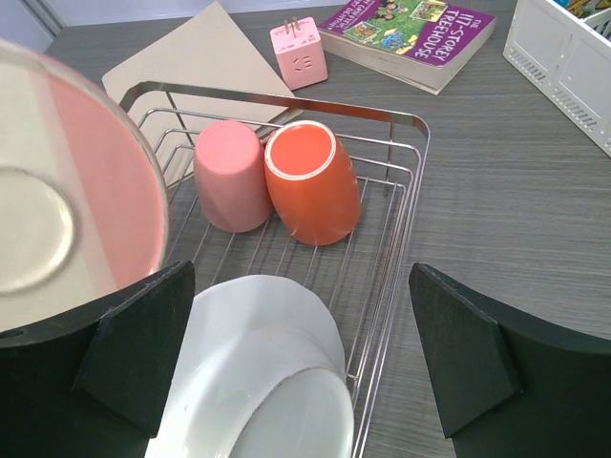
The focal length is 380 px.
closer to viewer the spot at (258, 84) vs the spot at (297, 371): The spot at (297, 371)
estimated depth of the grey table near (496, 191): 38.1 centimetres
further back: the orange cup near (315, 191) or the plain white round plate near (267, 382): The orange cup
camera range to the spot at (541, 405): 6.7 centimetres
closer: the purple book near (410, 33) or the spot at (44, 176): The spot at (44, 176)
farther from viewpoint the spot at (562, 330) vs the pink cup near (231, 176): The pink cup near (231, 176)
